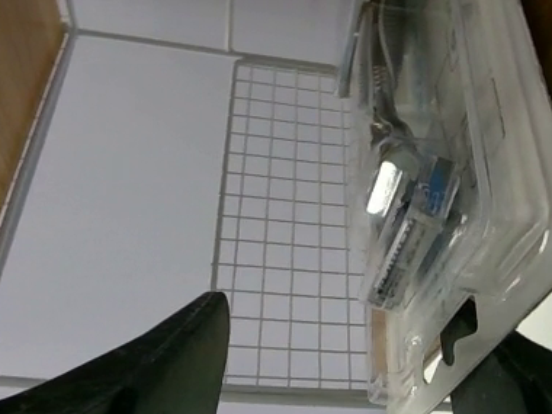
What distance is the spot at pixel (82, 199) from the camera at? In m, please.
0.273
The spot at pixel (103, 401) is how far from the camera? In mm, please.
80
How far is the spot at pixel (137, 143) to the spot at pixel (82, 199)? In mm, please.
41
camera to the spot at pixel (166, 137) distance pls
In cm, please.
29.8
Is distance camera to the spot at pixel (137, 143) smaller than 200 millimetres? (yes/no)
no
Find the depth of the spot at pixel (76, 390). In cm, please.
8.6
